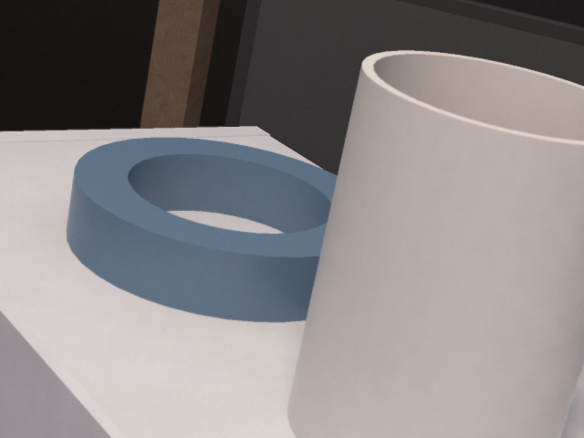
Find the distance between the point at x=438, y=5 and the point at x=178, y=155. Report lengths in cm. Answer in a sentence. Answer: Between the point at x=438, y=5 and the point at x=178, y=155, the distance is 28.4 cm.
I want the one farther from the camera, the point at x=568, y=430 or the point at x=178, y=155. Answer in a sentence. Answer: Comparing the point at x=178, y=155 and the point at x=568, y=430, the more distant object is the point at x=178, y=155.
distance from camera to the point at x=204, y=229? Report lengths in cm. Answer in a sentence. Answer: The distance from the camera to the point at x=204, y=229 is 40.2 cm.
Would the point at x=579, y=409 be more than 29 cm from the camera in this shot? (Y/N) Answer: Y.
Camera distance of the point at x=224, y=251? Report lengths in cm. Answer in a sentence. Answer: From where the picture was taken, the point at x=224, y=251 is about 38.9 cm away.
